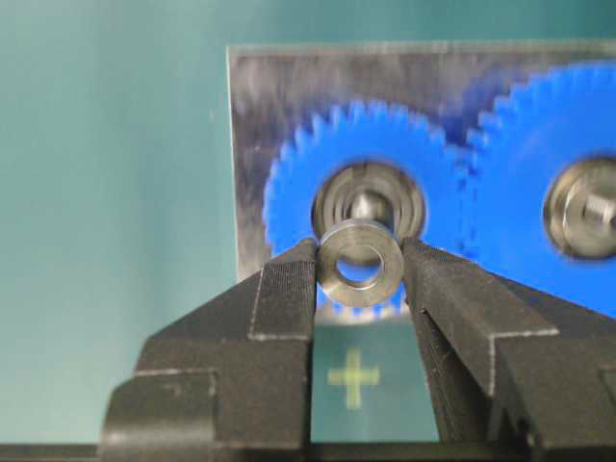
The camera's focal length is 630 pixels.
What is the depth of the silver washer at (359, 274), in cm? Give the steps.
Real span ≈ 2.4 cm
Endpoints: (359, 218), (359, 307)
Span in pixels = 307 − 218 = 89 px
Depth = focal length × real span ÷ span in pixels = 630 × 2.4 ÷ 89 = 17.0 cm
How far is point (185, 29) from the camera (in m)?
0.237
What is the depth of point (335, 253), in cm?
16.4
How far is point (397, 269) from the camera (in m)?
0.164
